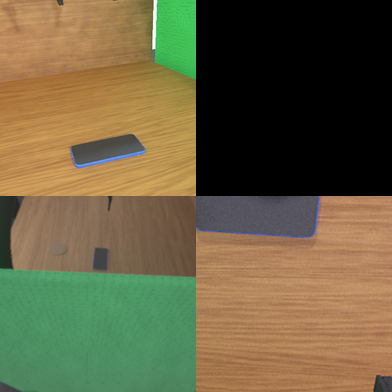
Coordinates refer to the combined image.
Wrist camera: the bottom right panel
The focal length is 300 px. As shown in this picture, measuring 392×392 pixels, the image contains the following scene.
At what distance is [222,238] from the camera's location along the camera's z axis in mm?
378

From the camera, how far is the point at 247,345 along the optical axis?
447 millimetres

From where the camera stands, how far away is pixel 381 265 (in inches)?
15.93

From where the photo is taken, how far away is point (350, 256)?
397 millimetres

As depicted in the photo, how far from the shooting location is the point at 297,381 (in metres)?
0.479

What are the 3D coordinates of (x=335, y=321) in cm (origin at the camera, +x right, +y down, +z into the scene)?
(5.9, 3.9, 43.7)

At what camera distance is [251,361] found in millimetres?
460

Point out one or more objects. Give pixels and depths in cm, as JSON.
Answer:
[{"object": "phone", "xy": [256, 203], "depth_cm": 35.5}]

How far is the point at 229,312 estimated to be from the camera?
0.423 meters

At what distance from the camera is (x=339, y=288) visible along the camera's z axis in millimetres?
416
